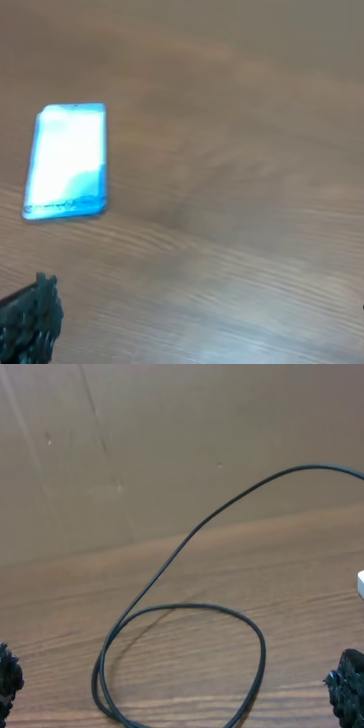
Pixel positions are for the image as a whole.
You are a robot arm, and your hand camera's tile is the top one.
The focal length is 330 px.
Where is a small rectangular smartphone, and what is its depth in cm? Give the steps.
Position in the image: (68, 161)
Endpoints: (29, 162), (107, 162)
Size in pixels = 107 - 29 = 78 px
Actual size: about 8.3 cm
Distance = focal length * actual size / size in pixels = 330 * 8.3 / 78 = 35.1 cm
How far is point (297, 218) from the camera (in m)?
0.371
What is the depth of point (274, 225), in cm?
36.1
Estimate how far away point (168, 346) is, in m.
0.277
